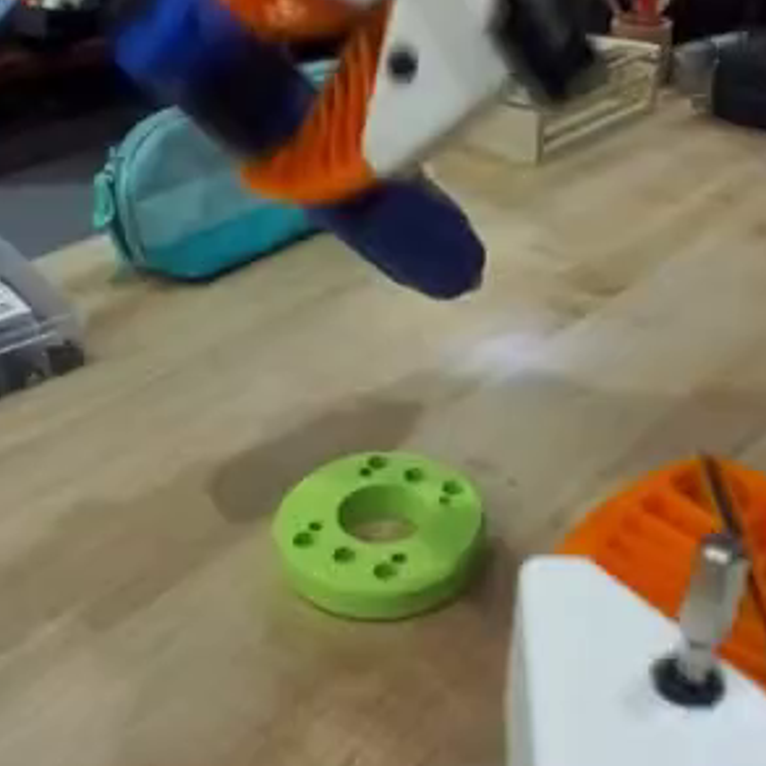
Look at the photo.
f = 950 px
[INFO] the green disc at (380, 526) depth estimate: 42.4 centimetres
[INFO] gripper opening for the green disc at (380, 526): 8.6 centimetres
